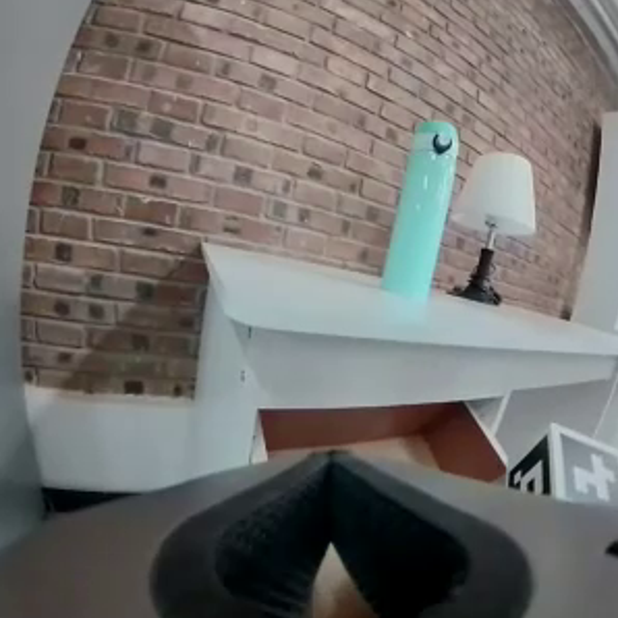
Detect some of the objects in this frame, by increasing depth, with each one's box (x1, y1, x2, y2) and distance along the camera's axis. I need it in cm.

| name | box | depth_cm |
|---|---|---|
| turquoise bottle | [382, 122, 458, 299] | 35.6 |
| white table lamp | [452, 153, 535, 305] | 63.4 |

